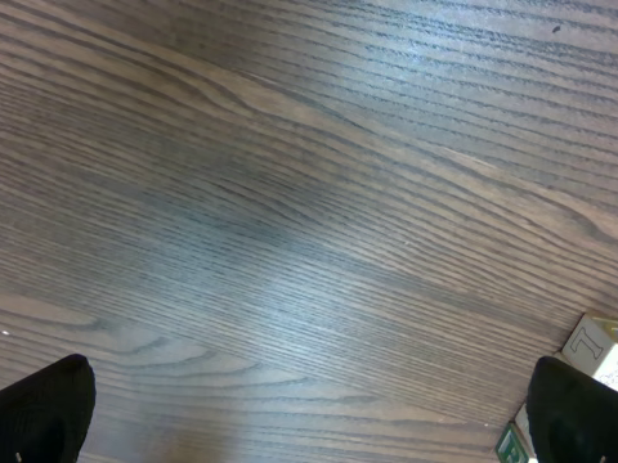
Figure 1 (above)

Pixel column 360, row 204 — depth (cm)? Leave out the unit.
22
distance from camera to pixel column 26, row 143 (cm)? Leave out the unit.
21
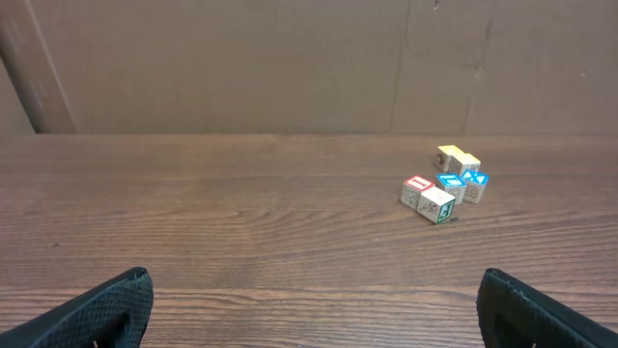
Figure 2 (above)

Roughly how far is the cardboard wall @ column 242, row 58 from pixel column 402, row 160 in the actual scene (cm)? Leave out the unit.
34
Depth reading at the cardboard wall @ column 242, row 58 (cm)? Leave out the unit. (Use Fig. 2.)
57
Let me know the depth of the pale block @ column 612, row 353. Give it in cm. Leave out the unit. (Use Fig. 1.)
23
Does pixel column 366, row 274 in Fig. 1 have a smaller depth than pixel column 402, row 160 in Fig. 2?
yes
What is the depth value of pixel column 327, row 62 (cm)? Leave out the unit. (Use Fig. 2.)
56
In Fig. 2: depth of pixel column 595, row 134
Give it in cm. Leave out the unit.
63
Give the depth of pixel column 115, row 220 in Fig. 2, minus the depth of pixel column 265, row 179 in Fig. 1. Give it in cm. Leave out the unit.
17
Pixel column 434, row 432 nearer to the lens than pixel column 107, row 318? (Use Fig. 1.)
no
